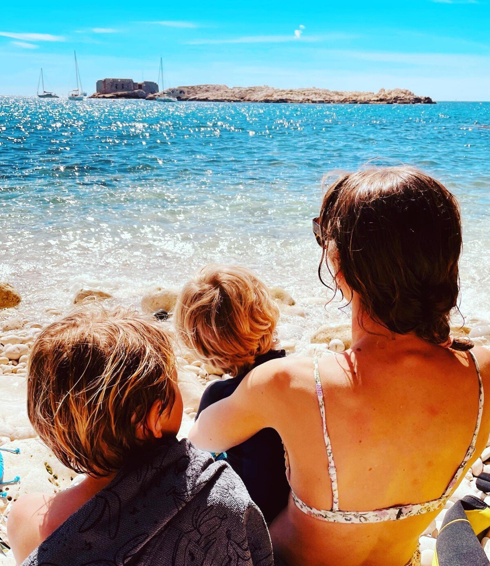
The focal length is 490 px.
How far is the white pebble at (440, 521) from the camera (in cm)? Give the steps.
Edge pixels: (446, 508), (437, 530)
True span ≈ 10.5 cm
Span in the image = √((446 − 437)² + (530 − 508)²) = 24 px
Depth = focal length × true span / span in the image = 490 × 10.5 / 24 = 214.4 cm
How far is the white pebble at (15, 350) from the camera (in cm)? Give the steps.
Edge pixels: (2, 351), (28, 351)
True span ≈ 20.3 cm
Span in the image = 28 − 2 = 26 px
Depth = focal length × true span / span in the image = 490 × 20.3 / 26 = 382.6 cm
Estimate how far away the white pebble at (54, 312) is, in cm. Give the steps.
Edge pixels: (45, 312), (61, 311)
True span ≈ 15.3 cm
Span in the image = √((61 − 45)² + (312 − 311)²) = 16 px
Depth = focal length × true span / span in the image = 490 × 15.3 / 16 = 468.6 cm
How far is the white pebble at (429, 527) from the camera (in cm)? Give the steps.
Edge pixels: (435, 520), (422, 536)
True span ≈ 8.9 cm
Span in the image = √((435 − 422)² + (536 − 520)²) = 21 px
Depth = focal length × true span / span in the image = 490 × 8.9 / 21 = 207.7 cm
